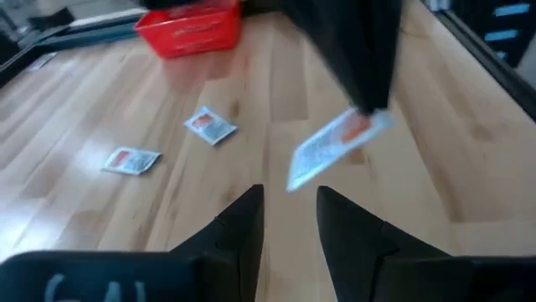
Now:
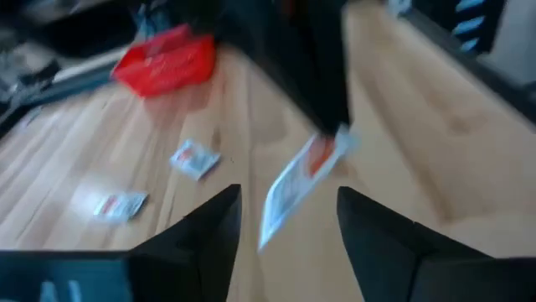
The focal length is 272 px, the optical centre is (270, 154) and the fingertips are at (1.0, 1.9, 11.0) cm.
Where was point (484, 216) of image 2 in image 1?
[492, 222]
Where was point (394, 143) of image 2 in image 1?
[413, 139]
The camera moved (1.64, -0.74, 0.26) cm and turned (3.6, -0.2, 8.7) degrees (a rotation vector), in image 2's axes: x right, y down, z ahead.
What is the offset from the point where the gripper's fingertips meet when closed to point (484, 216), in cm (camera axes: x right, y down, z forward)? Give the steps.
In image 1: (492, 222)
Lens distortion: small
With the camera's turn undone = (492, 222) rotated by (-3.6, 0.2, -8.7) degrees = (506, 205)
Shift in x = 506 - 484 = 22 px
Pixels from centre = 506 - 270 = 236 px
Depth = (focal length * move right - pixels from centre * move ahead) / shift = (272 * 1.64 - 236 * 0.26) / 22 = (446.08 - 61.36) / 22 = 384.72 / 22 = 17.5 cm
Right of the camera: about 14.0 cm
Down from the camera: about 4.1 cm
Offset = (right, down, depth) - fingertips = (14.0, 4.1, 17.5) - (1.0, 1.9, 11.0) = (13.0, 2.2, 6.5) cm
Would closing now pinch that exact spot? no
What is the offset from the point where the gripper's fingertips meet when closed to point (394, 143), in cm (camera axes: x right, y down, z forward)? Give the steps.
In image 1: (413, 139)
Lens distortion: small
With the camera's turn undone = (413, 139) rotated by (-3.6, 0.2, -8.7) degrees = (411, 135)
Shift in x = 411 - 394 = 17 px
Pixels from centre = 411 - 270 = 141 px
Depth = (focal length * move right - pixels from centre * move ahead) / shift = (272 * 1.64 - 141 * 0.26) / 17 = (446.08 - 36.66) / 17 = 409.42 / 17 = 24.1 cm
Right of the camera = (x - centre x) * depth / focal length = (394 - 270) * 24.1 / 272 = 11.0 cm
Down from the camera = (y - centre y) * depth / focal length = (143 - 154) * 24.1 / 272 = -1.0 cm
Offset = (right, down, depth) - fingertips = (11.0, -1.0, 24.1) - (1.0, 1.9, 11.0) = (10.0, -2.9, 13.1) cm
Would closing now pinch that exact spot? no
